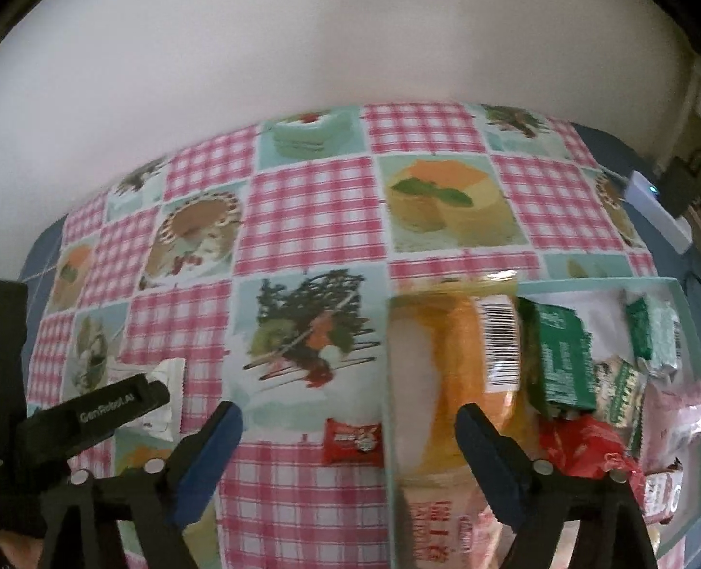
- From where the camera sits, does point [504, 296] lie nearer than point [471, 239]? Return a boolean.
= true
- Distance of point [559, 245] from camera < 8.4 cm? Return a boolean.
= false
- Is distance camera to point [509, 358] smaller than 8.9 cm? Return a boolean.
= false
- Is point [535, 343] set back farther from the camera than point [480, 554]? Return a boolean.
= true
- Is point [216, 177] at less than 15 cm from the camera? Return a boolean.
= false
